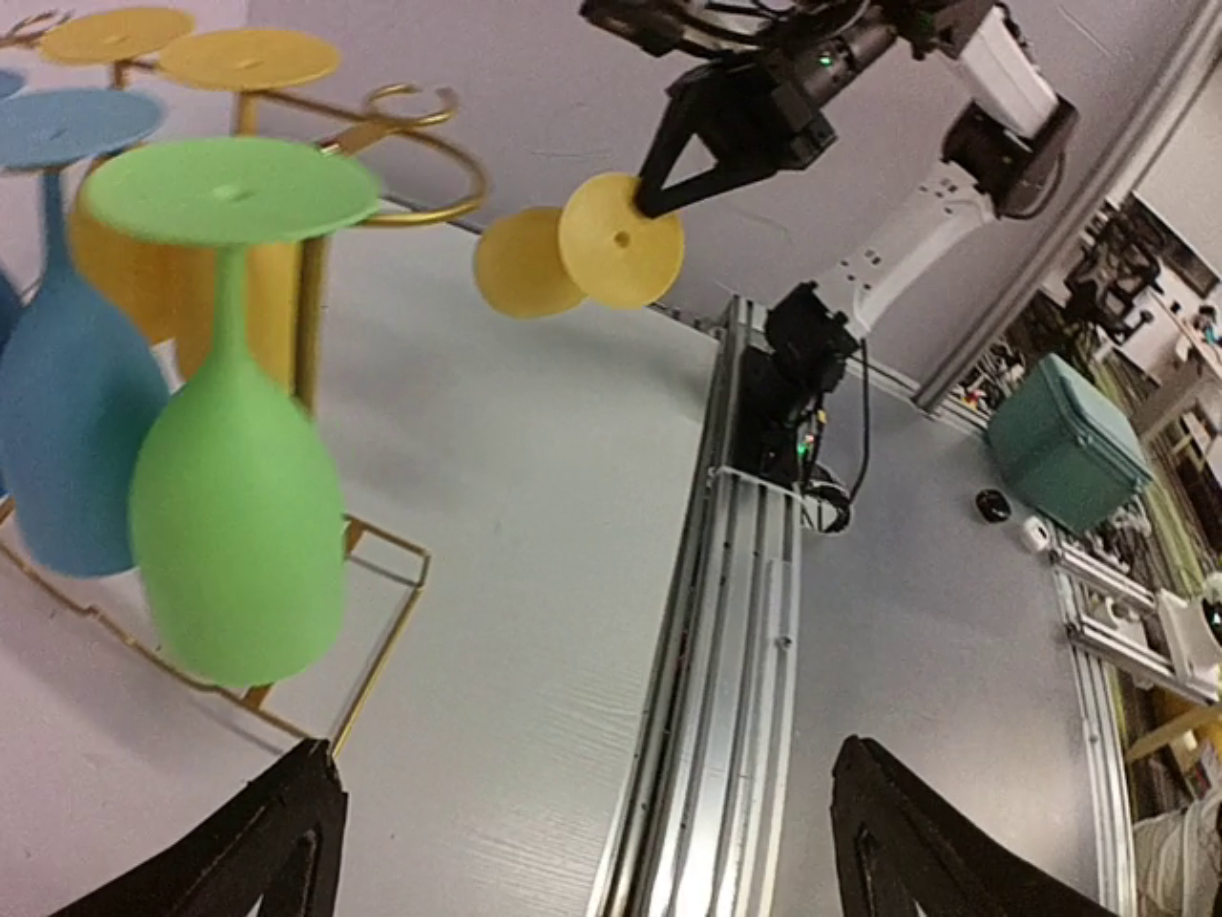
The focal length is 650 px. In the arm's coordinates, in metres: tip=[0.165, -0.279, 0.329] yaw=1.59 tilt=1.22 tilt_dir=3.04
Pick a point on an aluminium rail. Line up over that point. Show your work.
Aluminium rail: pixel (736, 669)
Going straight down, the gripper lands at: (423, 894)
Error right in the picture ≈ 0.218 m
Error up in the picture ≈ 0.181 m
Picture right, in the arm's axes = (cos(yaw), sin(yaw)) = (cos(1.59), sin(1.59)) = (-0.019, 1.000)
Picture up, in the arm's axes = (-sin(yaw), cos(yaw)) = (-1.000, -0.019)
Move = error right × picture right + error up × picture up = 0.218 × (-0.019, 1.000) + 0.181 × (-1.000, -0.019) = (-0.185, 0.215) m
New position = tip + move = (0.165, -0.279) + (-0.185, 0.215) = (-0.020, -0.064) m
Distance to move = √((-0.185)² + 0.215²) = 0.284 m
Lined up to begin with (within 0.02 m)? 0.284 ≥ 0.02, so no
